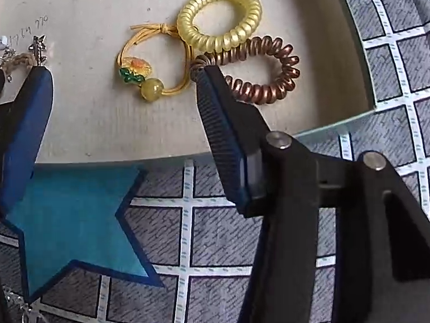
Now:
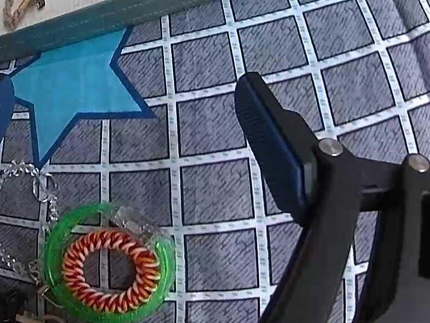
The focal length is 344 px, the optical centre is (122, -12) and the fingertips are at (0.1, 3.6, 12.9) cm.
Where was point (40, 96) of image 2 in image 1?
[32, 227]
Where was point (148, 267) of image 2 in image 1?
out of view
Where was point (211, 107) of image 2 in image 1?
[228, 288]
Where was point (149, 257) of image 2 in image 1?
out of view
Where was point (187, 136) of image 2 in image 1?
[196, 312]
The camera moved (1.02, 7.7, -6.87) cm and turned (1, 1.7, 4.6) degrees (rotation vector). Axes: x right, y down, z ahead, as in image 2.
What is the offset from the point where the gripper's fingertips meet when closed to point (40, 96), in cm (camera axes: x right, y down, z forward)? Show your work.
In image 1: (32, 227)
Lens distortion: too large to triangulate
Depth ≈ 23.5 cm
Right of the camera ≈ -5.9 cm
Down from the camera ≈ 7.8 cm
From the fingertips = (right, down, depth) - fingertips = (-5.9, 7.8, 23.5) - (0.1, 3.6, 12.9) = (-6.0, 4.2, 10.6) cm
Between the fingers? no
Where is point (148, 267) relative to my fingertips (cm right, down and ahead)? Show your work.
In image 1: out of view, so can't triangulate
Depth ≈ 12.9 cm
Right of the camera ≈ 1.3 cm
Down from the camera ≈ 13.8 cm
From the fingertips = (right, down, depth) - fingertips = (1.3, 13.8, 12.9) - (0.1, 3.6, 12.9) = (1.2, 10.2, 0.0) cm
Between the fingers? no
